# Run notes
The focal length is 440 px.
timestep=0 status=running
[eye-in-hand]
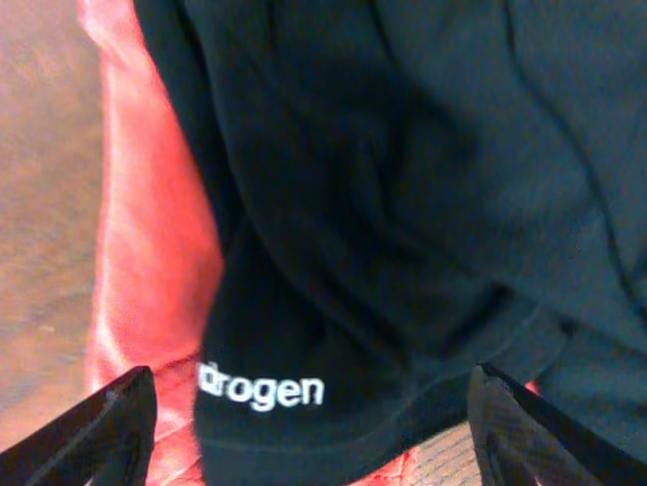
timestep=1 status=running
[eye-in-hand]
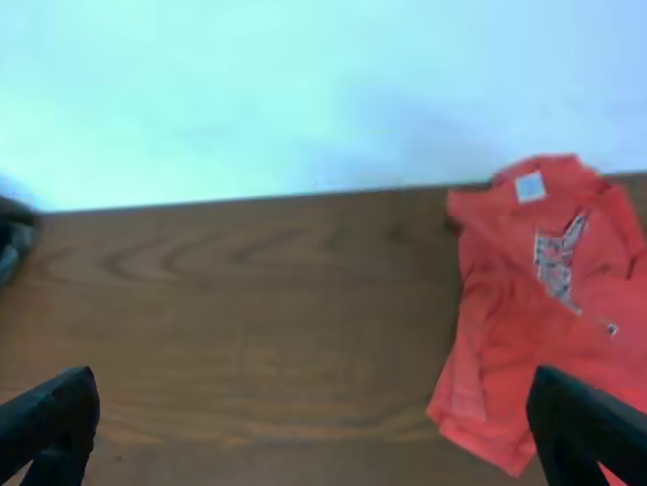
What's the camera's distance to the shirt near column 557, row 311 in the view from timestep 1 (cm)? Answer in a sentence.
The distance between the lens and the shirt near column 557, row 311 in the view from timestep 1 is 53.1 cm.

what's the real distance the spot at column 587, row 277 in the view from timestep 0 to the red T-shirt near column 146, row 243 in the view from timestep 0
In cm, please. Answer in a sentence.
The actual distance between the spot at column 587, row 277 in the view from timestep 0 and the red T-shirt near column 146, row 243 in the view from timestep 0 is close to 14.2 cm.

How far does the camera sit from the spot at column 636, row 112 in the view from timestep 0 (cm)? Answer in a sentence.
The spot at column 636, row 112 in the view from timestep 0 sits 15.6 cm from the camera.

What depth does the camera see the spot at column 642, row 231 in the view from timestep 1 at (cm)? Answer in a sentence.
Along the camera's viewing axis, the spot at column 642, row 231 in the view from timestep 1 is 59.4 cm out.

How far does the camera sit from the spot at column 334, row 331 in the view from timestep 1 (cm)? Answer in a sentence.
The spot at column 334, row 331 in the view from timestep 1 is at a depth of 55.8 cm.

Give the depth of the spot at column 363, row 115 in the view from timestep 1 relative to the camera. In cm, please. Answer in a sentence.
The spot at column 363, row 115 in the view from timestep 1 appears at a camera distance of 54.9 cm.

